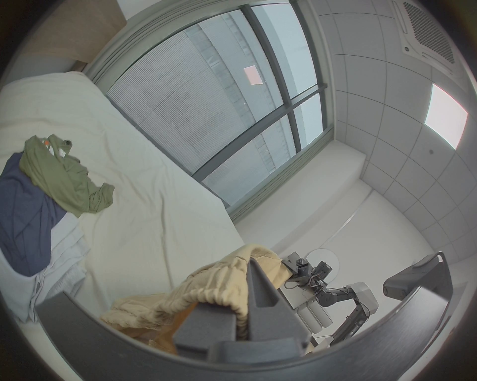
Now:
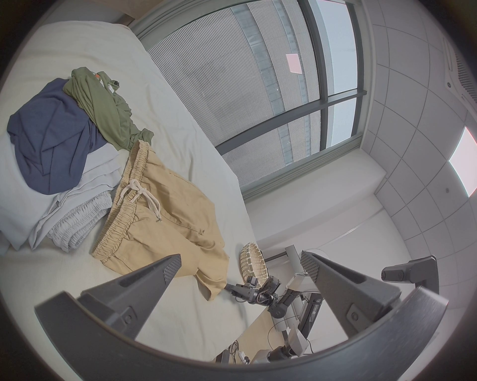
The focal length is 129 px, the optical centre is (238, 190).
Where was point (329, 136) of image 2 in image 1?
[301, 136]
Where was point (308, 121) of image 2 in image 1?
[280, 126]
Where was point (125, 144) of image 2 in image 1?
[84, 208]
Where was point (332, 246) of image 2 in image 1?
[335, 241]
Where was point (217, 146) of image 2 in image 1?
[194, 173]
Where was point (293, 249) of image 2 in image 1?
[295, 256]
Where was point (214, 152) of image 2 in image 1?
[190, 181]
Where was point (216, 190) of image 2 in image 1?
[197, 223]
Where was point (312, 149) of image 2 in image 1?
[290, 152]
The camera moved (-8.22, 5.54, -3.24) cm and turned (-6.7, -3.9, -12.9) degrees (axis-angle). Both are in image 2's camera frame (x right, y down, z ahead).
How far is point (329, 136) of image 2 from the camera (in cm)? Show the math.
Match in image 1: (301, 136)
Lens distortion: too large to triangulate
Depth by eye ≈ 187.9 cm
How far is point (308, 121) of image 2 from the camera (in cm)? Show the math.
Match in image 1: (280, 126)
Lens distortion: too large to triangulate
Depth by eye ≈ 161.5 cm
